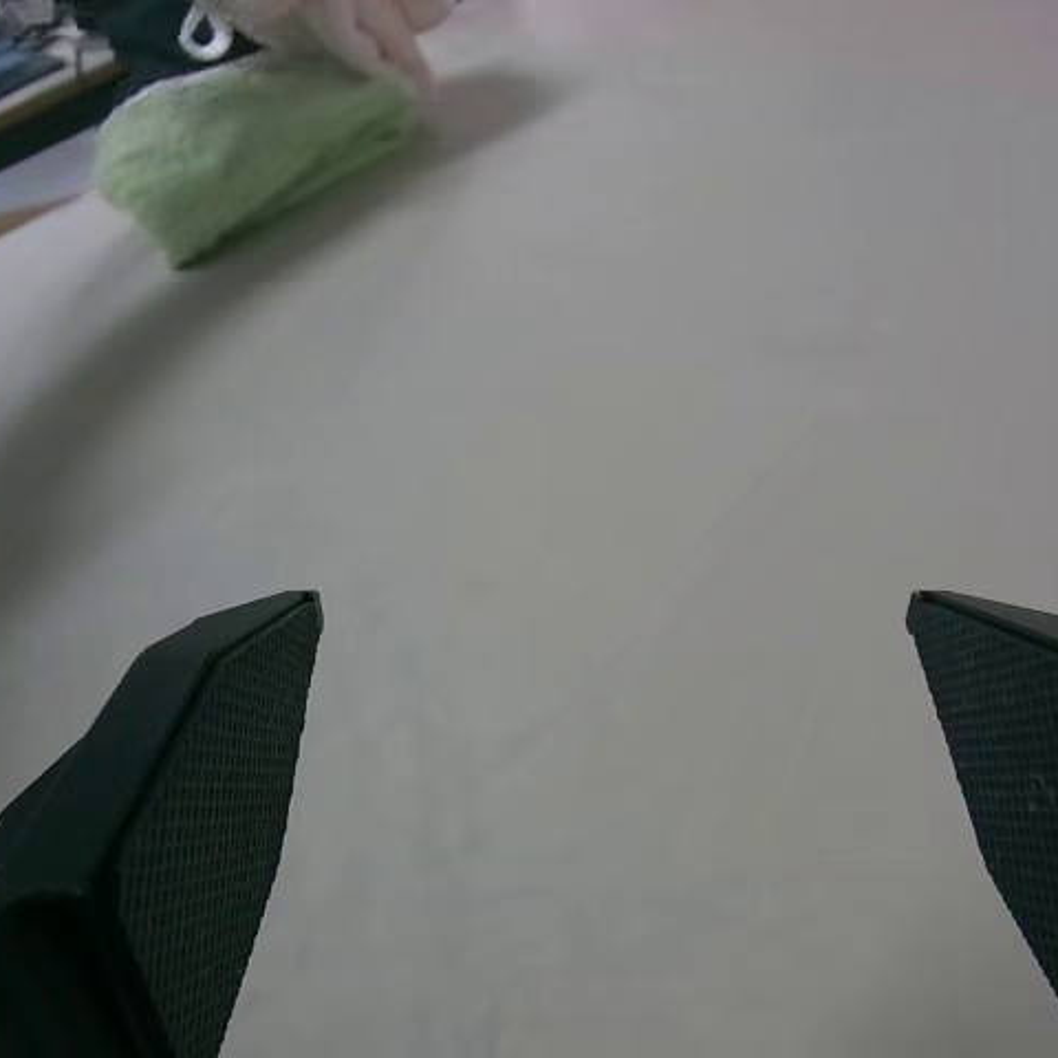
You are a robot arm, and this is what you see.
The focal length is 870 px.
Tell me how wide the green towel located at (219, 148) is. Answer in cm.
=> Looks like 8.0cm.
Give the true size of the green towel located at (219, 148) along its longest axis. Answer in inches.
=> It's 5.2in long.
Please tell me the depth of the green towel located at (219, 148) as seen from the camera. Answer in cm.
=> About 41.9cm.
